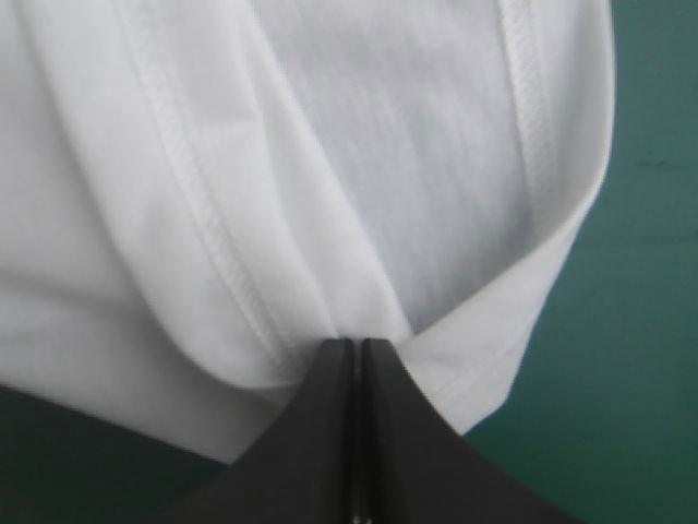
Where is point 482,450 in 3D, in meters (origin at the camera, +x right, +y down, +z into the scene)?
(0.036, 0.057, 0.146)

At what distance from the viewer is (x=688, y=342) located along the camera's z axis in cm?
14.6

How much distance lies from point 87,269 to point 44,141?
26 mm

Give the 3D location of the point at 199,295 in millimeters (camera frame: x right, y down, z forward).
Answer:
(-31, 12, 112)

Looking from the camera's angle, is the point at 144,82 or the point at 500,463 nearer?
the point at 144,82

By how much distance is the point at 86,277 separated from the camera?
0.110m

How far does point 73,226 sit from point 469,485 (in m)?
0.087

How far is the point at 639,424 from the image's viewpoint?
0.152 m

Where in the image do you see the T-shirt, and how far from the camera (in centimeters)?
(359, 217), 12.0 centimeters

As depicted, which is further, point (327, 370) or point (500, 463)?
point (500, 463)

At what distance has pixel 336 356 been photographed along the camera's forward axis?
10.8 cm

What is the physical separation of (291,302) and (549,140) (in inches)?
2.70

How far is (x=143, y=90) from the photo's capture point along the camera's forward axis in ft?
0.344

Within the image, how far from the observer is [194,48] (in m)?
0.105

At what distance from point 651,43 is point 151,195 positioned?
0.370 feet

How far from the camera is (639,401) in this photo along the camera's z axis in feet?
0.490

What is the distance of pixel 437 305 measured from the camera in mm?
128

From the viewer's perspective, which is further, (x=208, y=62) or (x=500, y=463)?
(x=500, y=463)
